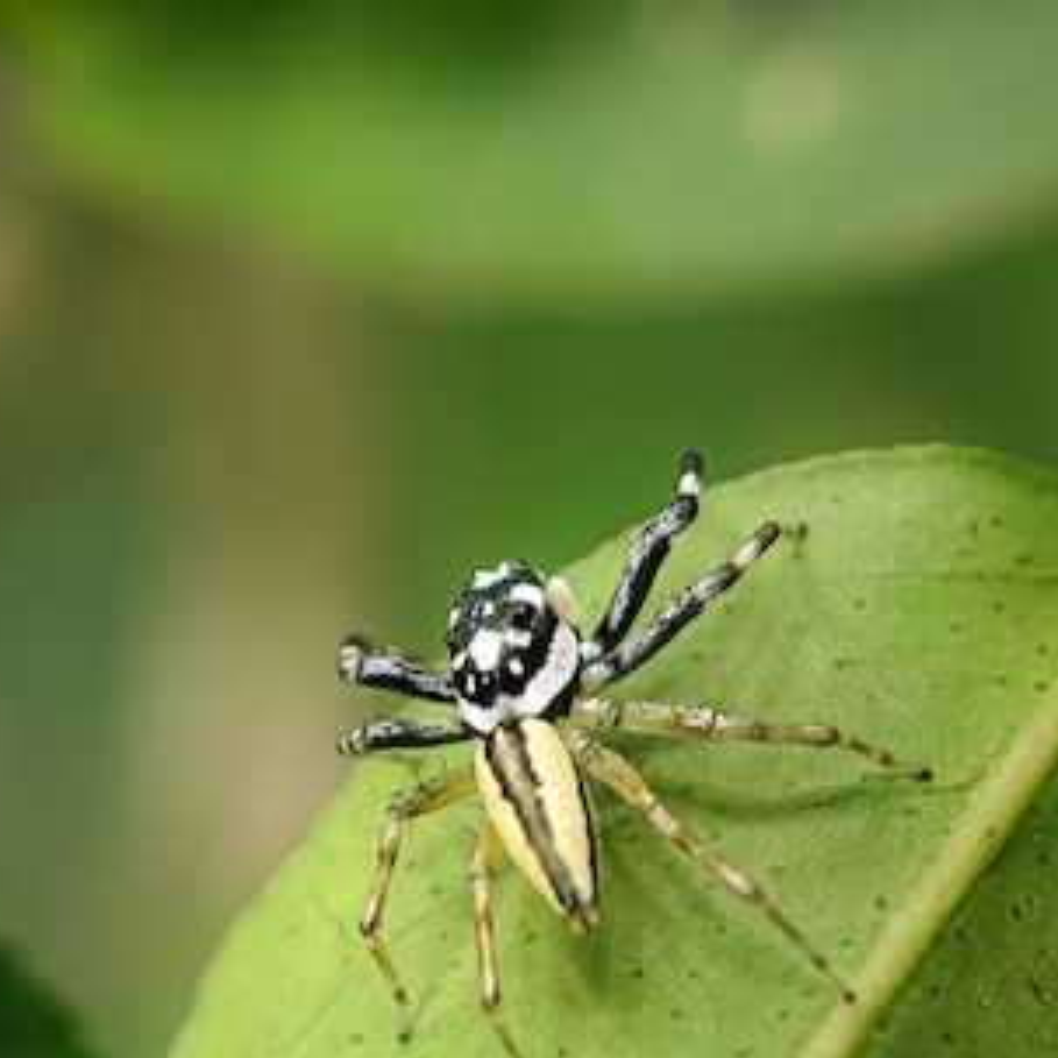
Side to side, the width of the spider is about 0.6 in.
The spider is at a depth of 3.6 in.
